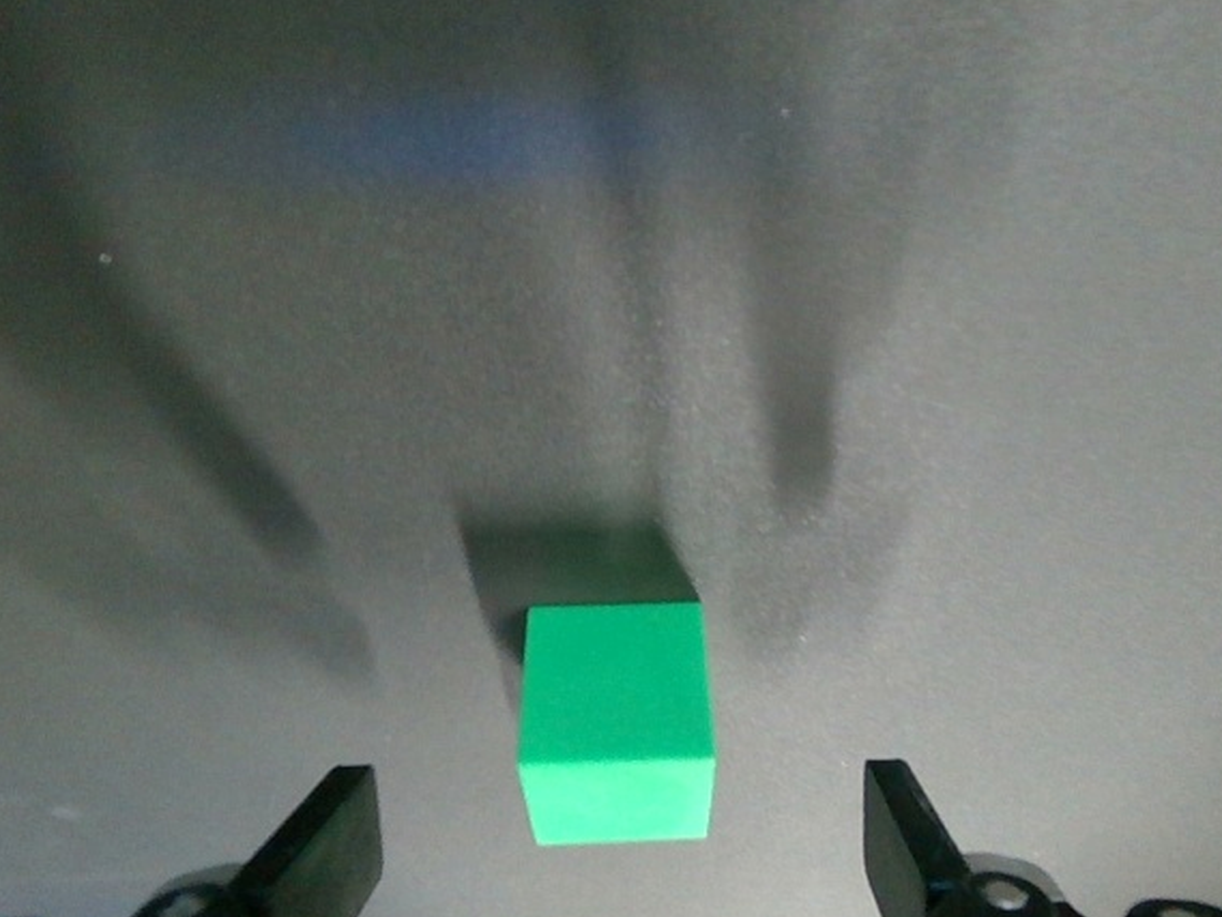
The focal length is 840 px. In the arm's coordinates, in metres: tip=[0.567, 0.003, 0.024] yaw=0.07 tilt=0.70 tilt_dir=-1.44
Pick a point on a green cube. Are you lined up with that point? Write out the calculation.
Green cube: at (617, 720)
Going straight down, the gripper lands at: (624, 817)
Error right in the picture: about 0.001 m
Error up in the picture: about 0.025 m
Picture right, in the arm's axes = (cos(yaw), sin(yaw)) = (cos(0.07), sin(0.07)) = (0.998, 0.070)
Picture up, in the arm's axes = (-sin(yaw), cos(yaw)) = (-0.070, 0.998)
Move = error right * picture right + error up * picture up = 0.001 * (0.998, 0.070) + 0.025 * (-0.070, 0.998) = (-0.001, 0.025) m
Target = tip + move = (0.567, 0.003) + (-0.001, 0.025) = (0.566, 0.028) m
Distance to move = sqrt((-0.001)^2 + 0.025^2) = 0.025 m
Lined up (within 0.02 m)? 0.025 >= 0.02, so no
